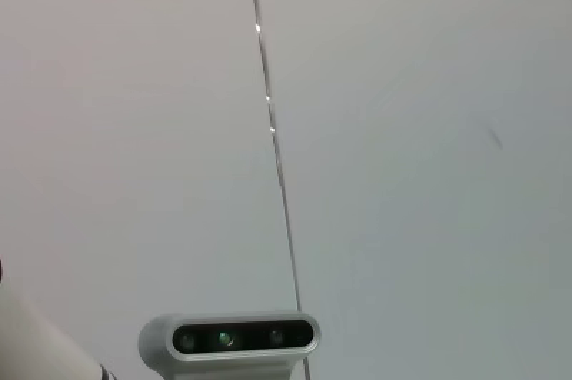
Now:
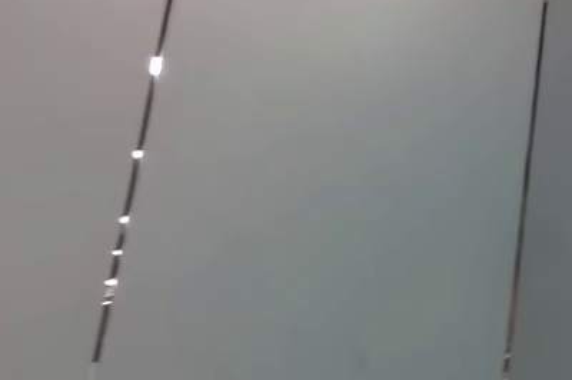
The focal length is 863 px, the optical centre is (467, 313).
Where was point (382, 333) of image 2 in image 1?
[508, 111]
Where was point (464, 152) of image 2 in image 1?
out of view
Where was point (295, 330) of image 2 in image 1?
[433, 128]
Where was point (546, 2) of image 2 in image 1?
out of view
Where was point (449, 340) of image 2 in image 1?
[568, 102]
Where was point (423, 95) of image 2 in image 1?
out of view
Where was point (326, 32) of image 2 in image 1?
out of view
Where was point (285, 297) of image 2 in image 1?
[417, 100]
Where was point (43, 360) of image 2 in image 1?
[244, 203]
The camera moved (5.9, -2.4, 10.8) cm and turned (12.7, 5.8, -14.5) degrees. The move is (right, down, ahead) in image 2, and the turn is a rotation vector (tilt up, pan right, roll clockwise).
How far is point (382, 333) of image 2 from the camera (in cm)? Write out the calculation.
Same point in image 1: (508, 111)
Lens distortion: small
Without the rotation = (508, 111) rotated by (-12.7, -5.8, 14.5) degrees = (445, 309)
Disparity in x = 445 - 382 = 63 px
Pixels from centre = 445 - 467 = -22 px
Depth = (focal length * move right - pixels from centre * move ahead) / disparity = (863 * 5.9 - (-22) * 10.8) / 63 = (5091.7 - (-237.6)) / 63 = 5329.3 / 63 = 84.6 cm
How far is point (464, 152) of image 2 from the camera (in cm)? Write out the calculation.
Same point in image 1: out of view, so can't triangulate
Depth by eye ≈ 90.5 cm
